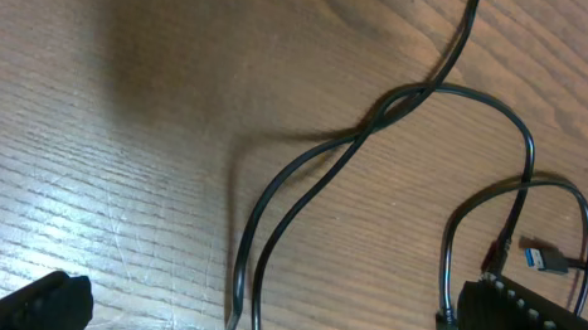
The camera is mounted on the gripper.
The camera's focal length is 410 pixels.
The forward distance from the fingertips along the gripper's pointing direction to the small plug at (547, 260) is 0.152 meters.
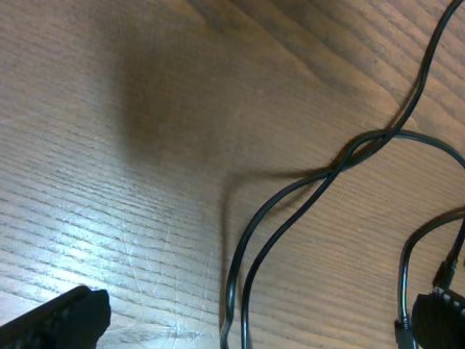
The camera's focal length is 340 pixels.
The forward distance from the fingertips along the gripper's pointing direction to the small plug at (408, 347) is 0.114 meters.
